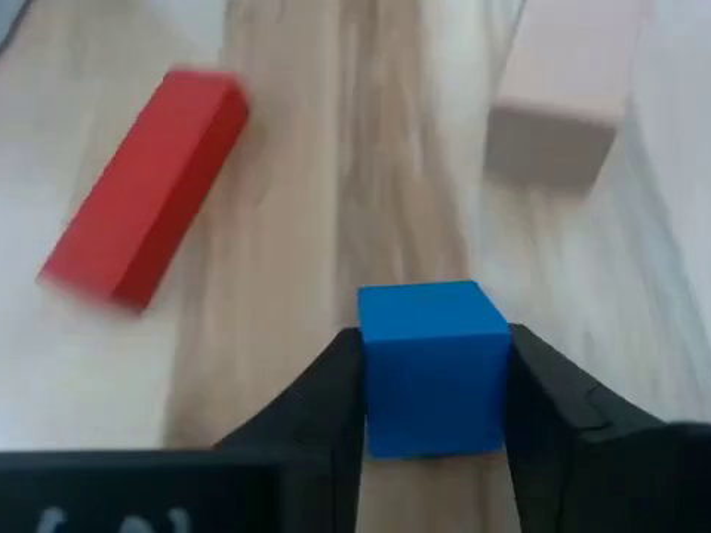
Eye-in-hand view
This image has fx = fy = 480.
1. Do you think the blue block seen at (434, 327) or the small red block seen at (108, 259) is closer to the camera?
Between the blue block seen at (434, 327) and the small red block seen at (108, 259), the one more in the foreground is the blue block.
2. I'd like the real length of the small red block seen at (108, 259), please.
The real-world length of the small red block seen at (108, 259) comes to approximately 6.7 centimeters.
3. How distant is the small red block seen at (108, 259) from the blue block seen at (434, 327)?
Between the blue block seen at (434, 327) and the small red block seen at (108, 259), the distance is 7.9 centimeters.
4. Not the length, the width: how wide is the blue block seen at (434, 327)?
The blue block seen at (434, 327) is approximately 2.6 centimeters in width.
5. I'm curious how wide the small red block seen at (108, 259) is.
The physical width of the small red block seen at (108, 259) comes out to 2.5 centimeters.
